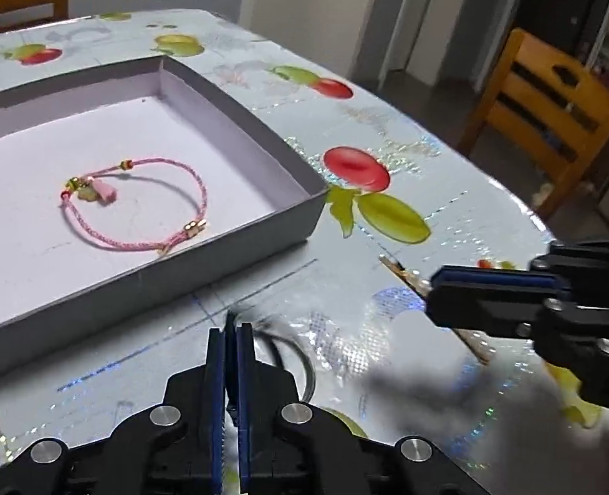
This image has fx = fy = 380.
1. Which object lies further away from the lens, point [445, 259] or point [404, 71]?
Point [404, 71]
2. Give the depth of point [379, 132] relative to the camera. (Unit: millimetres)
~342 millimetres
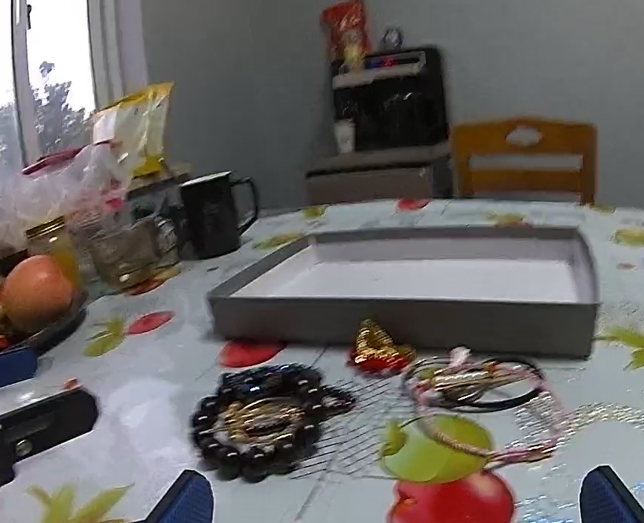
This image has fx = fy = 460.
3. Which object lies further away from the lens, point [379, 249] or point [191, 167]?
Point [191, 167]
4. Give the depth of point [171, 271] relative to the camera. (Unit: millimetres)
~641 millimetres
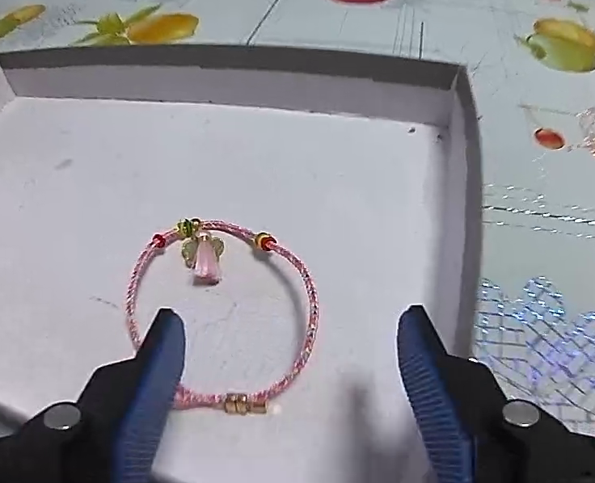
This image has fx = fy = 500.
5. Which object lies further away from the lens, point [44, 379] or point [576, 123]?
Point [576, 123]
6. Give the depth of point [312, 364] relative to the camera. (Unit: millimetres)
~161 millimetres
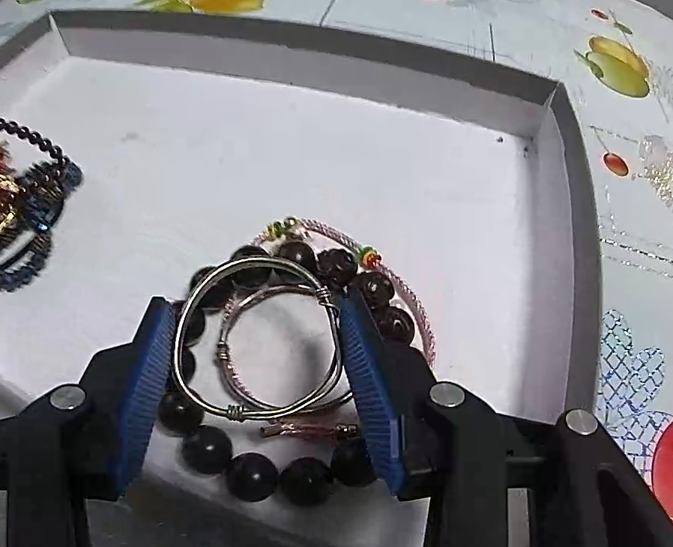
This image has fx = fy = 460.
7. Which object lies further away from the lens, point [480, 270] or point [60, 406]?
Point [480, 270]
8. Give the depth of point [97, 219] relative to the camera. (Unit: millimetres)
~170 millimetres
